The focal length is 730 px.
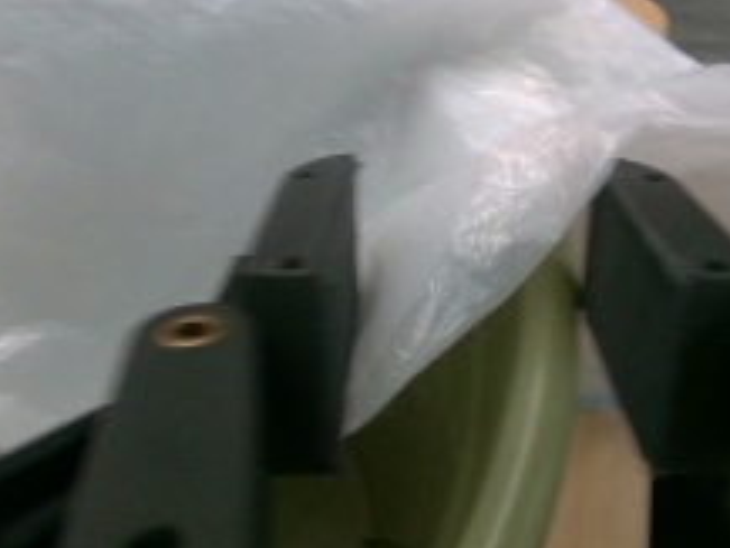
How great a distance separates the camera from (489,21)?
5.00 inches

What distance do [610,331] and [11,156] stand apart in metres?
0.11

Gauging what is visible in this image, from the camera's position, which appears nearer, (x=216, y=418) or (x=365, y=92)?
(x=216, y=418)

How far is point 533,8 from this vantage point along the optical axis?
12.8cm

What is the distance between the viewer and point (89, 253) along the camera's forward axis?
143mm

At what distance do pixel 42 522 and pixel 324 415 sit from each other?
1.20 inches

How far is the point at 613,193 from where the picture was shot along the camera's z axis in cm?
9.5

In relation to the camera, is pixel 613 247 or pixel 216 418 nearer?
pixel 216 418

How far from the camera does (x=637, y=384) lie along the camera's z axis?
0.287ft

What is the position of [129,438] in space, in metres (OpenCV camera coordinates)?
(-0.019, 0.014, 0.063)

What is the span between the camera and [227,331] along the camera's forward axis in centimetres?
7.7

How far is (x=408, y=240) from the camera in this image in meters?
0.11

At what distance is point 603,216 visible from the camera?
99 millimetres

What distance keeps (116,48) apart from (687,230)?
0.10m

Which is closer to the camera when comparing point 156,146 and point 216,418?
point 216,418

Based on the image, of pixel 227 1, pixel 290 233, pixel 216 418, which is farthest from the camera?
pixel 227 1

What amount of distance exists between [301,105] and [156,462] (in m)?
0.09

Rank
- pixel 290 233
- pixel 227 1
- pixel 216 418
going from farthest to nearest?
pixel 227 1
pixel 290 233
pixel 216 418

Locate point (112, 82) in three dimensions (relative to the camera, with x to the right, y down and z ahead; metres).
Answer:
(-0.045, -0.035, 0.134)

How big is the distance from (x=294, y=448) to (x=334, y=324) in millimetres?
15

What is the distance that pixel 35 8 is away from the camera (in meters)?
0.13

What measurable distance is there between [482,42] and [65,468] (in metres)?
0.10

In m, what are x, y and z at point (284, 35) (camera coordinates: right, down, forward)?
(-0.014, -0.042, 0.129)
